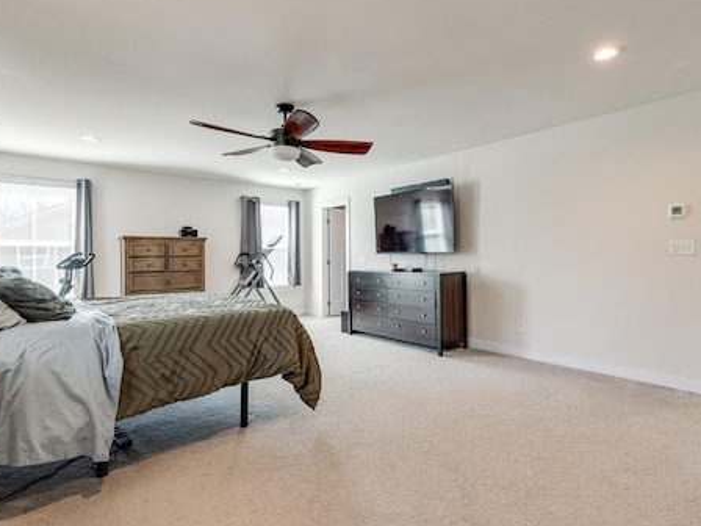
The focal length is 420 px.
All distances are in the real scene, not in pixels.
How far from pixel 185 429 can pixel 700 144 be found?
4.35 metres

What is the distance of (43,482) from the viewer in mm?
2199

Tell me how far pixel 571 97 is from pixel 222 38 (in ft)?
8.70

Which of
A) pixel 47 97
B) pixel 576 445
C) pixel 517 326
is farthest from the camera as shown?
pixel 517 326

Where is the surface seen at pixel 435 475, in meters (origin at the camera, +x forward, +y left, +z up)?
(2.11, -0.44, -1.08)

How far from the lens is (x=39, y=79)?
3095 mm

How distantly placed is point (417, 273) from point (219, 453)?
3.03 metres

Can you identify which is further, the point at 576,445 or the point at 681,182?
the point at 681,182

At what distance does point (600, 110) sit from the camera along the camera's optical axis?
3533 millimetres

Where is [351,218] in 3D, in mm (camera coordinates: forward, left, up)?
(6821, -43, 730)

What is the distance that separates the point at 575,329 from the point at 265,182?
5.27 meters

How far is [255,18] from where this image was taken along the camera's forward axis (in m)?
2.26

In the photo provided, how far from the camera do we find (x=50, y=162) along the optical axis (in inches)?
221

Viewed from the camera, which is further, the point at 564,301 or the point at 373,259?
the point at 373,259

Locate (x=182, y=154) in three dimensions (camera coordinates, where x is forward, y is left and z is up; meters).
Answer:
(5.19, 2.01, 1.32)

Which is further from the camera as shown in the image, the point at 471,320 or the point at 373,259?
the point at 373,259

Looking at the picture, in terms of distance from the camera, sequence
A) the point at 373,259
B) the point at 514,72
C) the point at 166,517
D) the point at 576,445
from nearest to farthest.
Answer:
the point at 166,517
the point at 576,445
the point at 514,72
the point at 373,259

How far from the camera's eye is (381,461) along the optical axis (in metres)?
2.27

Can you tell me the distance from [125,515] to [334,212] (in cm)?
624

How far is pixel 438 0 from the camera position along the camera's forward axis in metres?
2.05

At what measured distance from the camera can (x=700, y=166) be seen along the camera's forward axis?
311 centimetres

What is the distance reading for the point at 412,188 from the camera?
214 inches

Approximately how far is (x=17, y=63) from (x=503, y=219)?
4.31 meters
